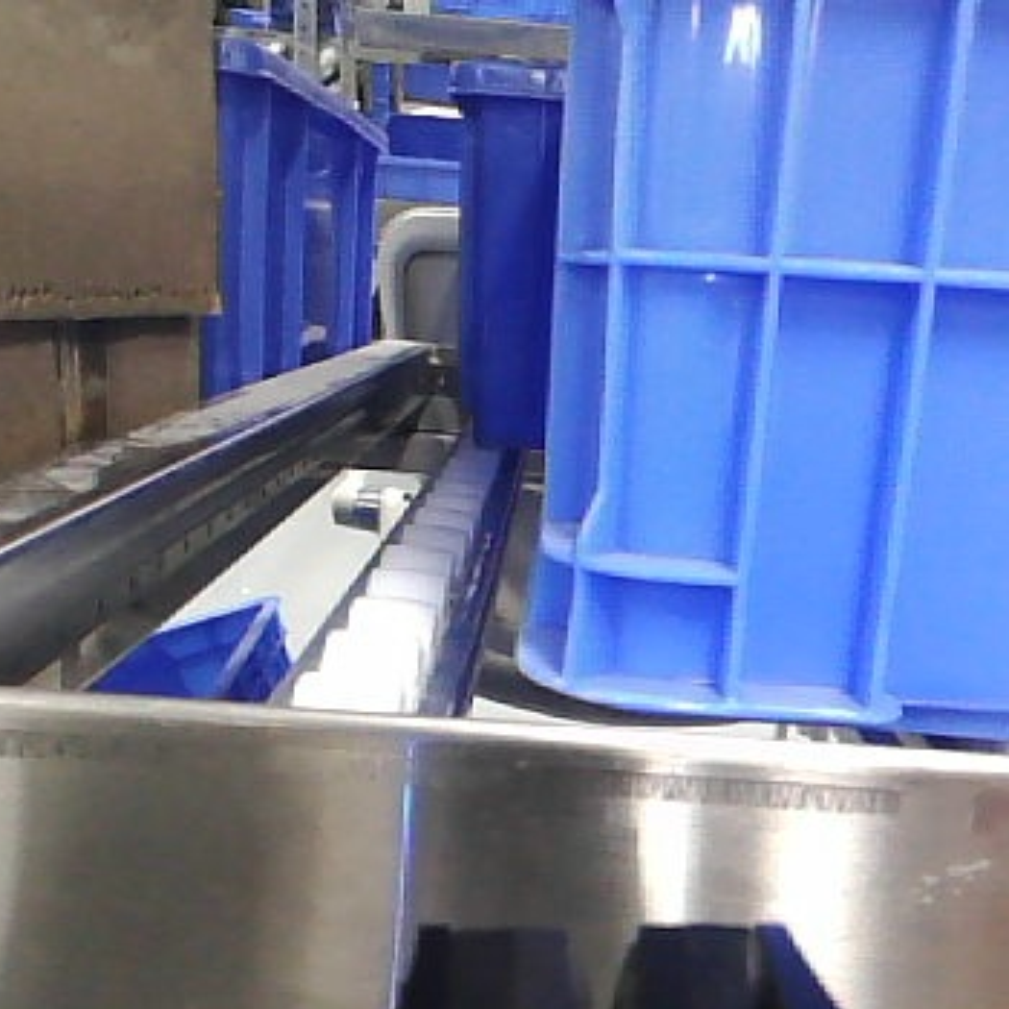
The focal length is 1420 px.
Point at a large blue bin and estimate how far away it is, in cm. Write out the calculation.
Location: (505, 180)
Endpoints: (508, 64), (508, 445)
Apparent size = 445 - 64 = 381 px
Physical size ~ 17.4 cm
Distance = focal length * physical size / apparent size = 1420 * 17.4 / 381 = 64.9 cm
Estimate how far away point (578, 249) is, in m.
0.28
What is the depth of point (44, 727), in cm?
21.0
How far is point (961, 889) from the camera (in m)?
0.22
